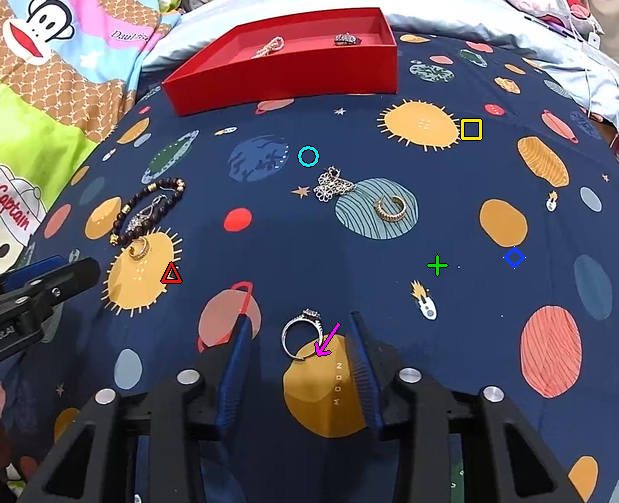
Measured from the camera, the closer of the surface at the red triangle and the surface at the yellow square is the surface at the red triangle.
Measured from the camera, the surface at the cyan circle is 7.9 inches away.
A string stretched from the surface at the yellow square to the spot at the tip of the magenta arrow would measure 8.1 inches.
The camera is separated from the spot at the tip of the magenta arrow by 5.0 inches.
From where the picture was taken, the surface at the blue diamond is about 5.2 inches away.
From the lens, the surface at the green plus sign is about 5.5 inches away.
